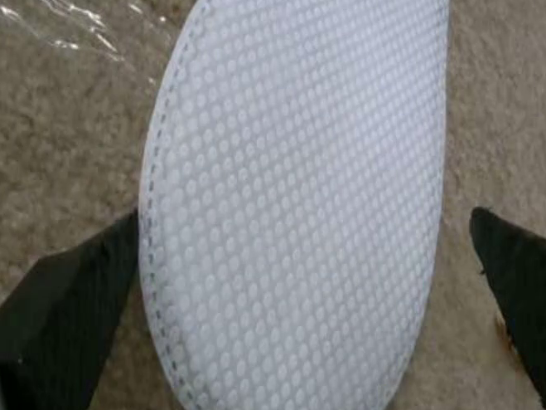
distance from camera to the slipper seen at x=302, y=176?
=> 0.142 m
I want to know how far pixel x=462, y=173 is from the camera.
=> 0.196 m
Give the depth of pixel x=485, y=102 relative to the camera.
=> 0.216 m
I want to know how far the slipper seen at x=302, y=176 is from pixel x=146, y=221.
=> 0.055 m
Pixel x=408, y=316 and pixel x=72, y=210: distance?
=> 0.121 m
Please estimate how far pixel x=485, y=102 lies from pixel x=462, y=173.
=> 0.041 m
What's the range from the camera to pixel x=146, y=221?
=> 0.116 m
